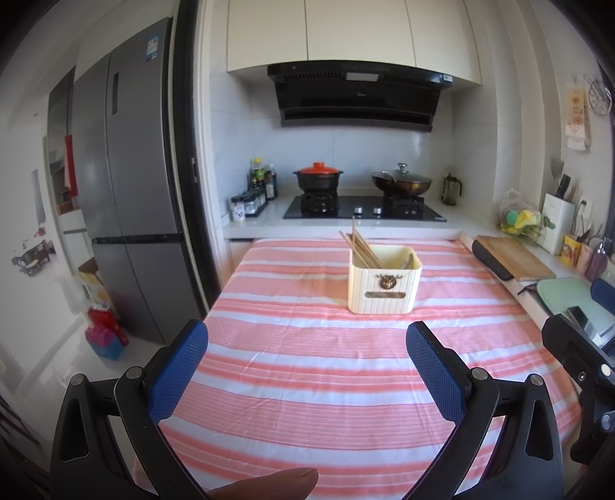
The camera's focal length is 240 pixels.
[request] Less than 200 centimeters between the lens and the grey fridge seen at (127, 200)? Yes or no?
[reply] Yes
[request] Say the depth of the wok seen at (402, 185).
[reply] Approximately 98.7 centimeters
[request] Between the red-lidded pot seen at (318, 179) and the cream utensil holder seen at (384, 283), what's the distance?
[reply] Approximately 72.9 centimeters
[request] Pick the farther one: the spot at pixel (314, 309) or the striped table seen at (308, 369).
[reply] The spot at pixel (314, 309)
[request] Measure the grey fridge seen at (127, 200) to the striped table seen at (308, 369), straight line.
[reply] Approximately 110.0 centimeters
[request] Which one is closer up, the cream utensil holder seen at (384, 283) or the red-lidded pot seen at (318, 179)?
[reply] The cream utensil holder
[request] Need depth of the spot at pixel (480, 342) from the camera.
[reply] Approximately 39.9 centimeters
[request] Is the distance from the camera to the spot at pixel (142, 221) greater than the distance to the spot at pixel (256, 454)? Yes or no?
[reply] Yes
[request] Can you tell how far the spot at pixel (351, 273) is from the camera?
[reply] Approximately 51.7 centimeters
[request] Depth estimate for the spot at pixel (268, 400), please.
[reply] Approximately 34.4 centimeters
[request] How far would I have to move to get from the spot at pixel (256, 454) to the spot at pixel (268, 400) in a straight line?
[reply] Approximately 10.6 centimeters
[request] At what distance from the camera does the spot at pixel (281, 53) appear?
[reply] Approximately 78.1 centimeters
